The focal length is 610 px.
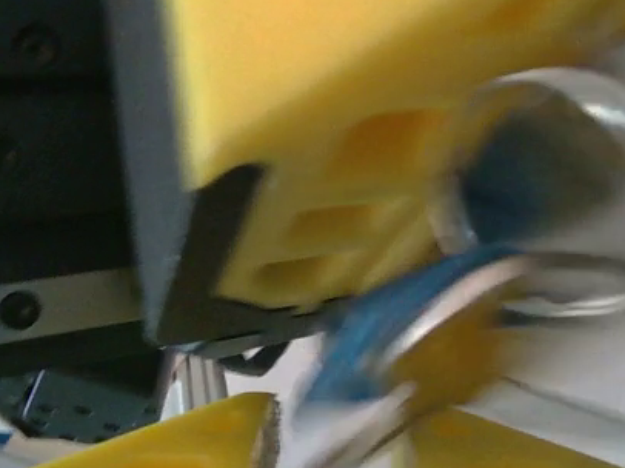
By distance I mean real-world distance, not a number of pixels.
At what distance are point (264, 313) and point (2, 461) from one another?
41.1cm

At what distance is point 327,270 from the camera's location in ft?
0.220

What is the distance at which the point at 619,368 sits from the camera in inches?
13.24

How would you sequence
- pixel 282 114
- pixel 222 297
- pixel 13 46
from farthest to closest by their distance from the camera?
1. pixel 13 46
2. pixel 222 297
3. pixel 282 114

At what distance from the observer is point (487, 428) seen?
7.9 cm

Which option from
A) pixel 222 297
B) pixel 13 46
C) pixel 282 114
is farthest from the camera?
pixel 13 46

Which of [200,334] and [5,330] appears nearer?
[200,334]

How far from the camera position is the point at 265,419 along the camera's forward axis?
86 mm

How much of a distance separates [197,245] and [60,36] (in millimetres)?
57

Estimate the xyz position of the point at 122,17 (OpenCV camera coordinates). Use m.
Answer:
(-0.019, -0.022, 0.061)

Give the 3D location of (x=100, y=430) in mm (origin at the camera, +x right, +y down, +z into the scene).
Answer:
(-73, 67, 212)

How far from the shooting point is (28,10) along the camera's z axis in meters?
0.090

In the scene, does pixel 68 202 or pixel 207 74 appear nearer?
pixel 207 74

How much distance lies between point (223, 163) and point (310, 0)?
1.3cm

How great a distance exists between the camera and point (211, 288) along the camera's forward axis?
0.200 ft

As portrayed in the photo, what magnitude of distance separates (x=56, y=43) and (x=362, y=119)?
6.7cm

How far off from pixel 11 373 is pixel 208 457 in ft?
0.145

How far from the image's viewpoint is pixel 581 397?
1.140 ft

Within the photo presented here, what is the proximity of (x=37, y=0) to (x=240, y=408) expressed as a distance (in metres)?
0.067

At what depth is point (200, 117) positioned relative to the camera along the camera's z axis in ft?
0.135

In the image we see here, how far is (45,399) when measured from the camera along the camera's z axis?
19.7 cm

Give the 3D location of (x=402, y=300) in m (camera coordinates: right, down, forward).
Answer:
(0.011, 0.008, 0.077)

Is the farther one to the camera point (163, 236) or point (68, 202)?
point (68, 202)
